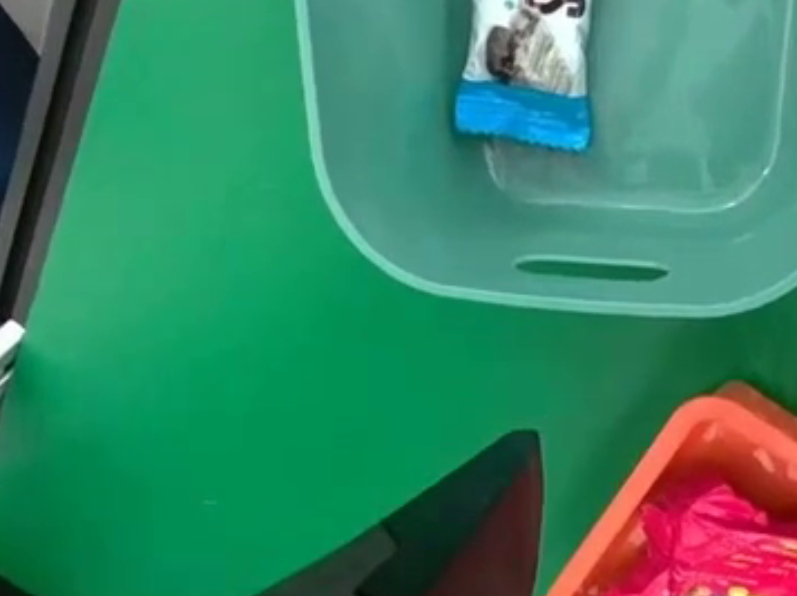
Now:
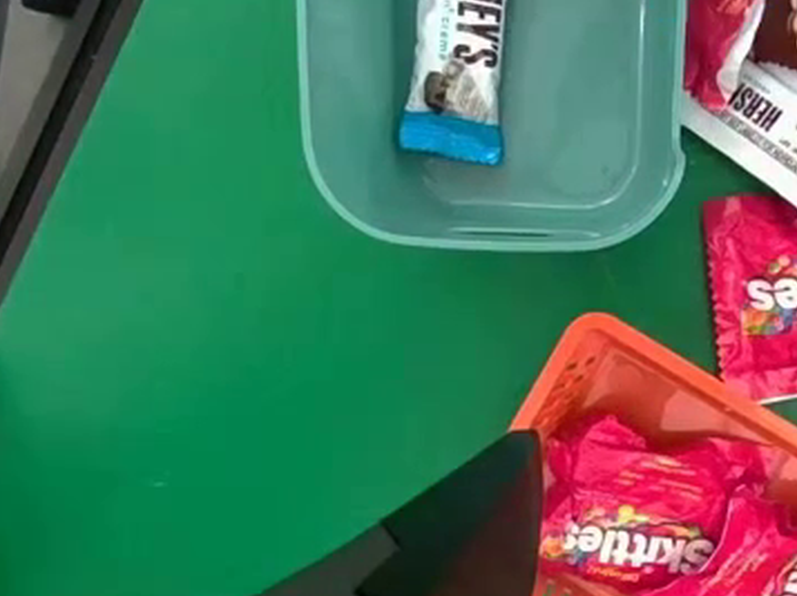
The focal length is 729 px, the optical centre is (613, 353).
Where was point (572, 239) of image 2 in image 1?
[684, 293]
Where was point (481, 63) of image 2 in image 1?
[562, 12]
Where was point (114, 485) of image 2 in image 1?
[166, 500]
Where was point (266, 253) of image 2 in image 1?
[306, 253]
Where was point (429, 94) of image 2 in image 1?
[493, 58]
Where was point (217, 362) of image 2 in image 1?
[260, 378]
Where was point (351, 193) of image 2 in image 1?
[383, 217]
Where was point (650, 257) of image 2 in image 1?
hidden
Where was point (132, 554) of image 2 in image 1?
[191, 571]
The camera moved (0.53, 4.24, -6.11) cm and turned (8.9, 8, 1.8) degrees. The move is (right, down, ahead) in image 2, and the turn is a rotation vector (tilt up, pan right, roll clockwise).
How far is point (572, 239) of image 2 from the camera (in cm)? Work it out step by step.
In image 1: (684, 293)
Lens distortion: small
With the camera's turn undone = (684, 293) rotated by (-8.9, -8, -1.8) degrees = (582, 406)
Shift in y = 406 - 239 = 167 px
Pixels from centre = 406 - 353 = 53 px
Depth = (focal length * move down - pixels from centre * move ahead) / shift = (729 * 4.24 - 53 * (-6.11)) / 167 = (3090.96 - (-323.83)) / 167 = 3414.79 / 167 = 20.4 cm
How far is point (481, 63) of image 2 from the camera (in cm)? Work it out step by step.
In image 1: (562, 12)
Lens distortion: small
With the camera's turn undone = (562, 12) rotated by (-8.9, -8, -1.8) degrees = (455, 140)
Shift in y = 140 - 63 = 77 px
Pixels from centre = 140 - 353 = -213 px
Depth = (focal length * move down - pixels from centre * move ahead) / shift = (729 * 4.24 - (-213) * (-6.11)) / 77 = (3090.96 - 1301.43) / 77 = 1789.53 / 77 = 23.2 cm
